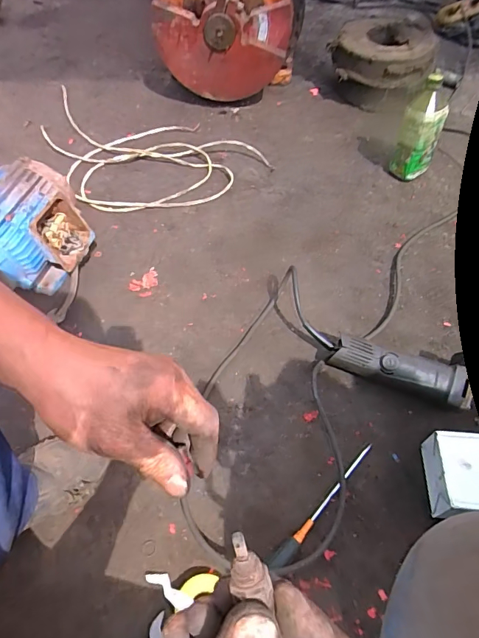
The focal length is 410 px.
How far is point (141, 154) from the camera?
1.04 metres

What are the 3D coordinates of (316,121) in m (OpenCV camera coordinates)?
(0.216, -0.554, 1.165)

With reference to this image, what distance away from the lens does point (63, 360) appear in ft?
0.80

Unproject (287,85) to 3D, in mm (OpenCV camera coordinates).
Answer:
(144, -707, 1253)

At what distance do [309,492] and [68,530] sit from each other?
342mm

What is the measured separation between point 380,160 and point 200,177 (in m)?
0.46

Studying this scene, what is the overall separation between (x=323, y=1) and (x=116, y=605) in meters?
2.09

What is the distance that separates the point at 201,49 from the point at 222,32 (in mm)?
66

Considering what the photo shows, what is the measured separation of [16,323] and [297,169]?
91.5 cm

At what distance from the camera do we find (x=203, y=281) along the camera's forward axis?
811mm

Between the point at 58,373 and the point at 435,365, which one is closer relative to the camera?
the point at 58,373

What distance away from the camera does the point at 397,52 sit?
3.552 feet

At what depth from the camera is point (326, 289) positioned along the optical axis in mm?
810

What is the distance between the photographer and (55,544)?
1.852ft

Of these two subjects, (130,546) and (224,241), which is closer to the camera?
(130,546)

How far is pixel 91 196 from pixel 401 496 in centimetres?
88.1

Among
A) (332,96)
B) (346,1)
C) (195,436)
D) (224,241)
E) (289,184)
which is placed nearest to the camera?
(195,436)

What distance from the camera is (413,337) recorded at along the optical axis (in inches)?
29.90

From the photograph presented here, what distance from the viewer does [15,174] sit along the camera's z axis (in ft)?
2.43

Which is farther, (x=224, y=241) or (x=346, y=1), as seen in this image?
(x=346, y=1)

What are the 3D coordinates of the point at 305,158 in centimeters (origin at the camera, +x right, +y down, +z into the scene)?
(17.0, -41.4, 106.7)

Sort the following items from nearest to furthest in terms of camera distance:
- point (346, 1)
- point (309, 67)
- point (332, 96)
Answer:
point (332, 96) → point (309, 67) → point (346, 1)

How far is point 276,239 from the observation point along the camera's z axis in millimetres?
886
